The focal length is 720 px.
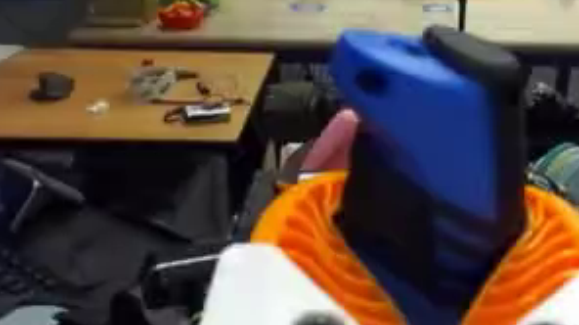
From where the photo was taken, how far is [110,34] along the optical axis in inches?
85.21

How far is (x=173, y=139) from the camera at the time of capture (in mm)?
1483

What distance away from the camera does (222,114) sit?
5.155 ft

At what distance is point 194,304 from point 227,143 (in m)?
1.194

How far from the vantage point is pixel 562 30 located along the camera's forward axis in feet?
6.974

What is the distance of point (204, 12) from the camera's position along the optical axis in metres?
2.375

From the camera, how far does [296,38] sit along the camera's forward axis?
2.120 m

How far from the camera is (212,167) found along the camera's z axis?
1.532 metres

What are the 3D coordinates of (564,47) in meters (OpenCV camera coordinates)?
(0.800, -0.335, 2.004)

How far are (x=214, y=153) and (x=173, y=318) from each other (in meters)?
1.197

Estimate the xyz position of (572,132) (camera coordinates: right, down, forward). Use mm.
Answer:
(903, -96, 2204)

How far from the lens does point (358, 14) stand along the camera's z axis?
2.386 m

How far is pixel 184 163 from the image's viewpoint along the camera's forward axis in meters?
1.523

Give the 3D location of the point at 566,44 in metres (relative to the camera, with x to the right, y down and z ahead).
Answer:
(0.807, -0.347, 2.006)
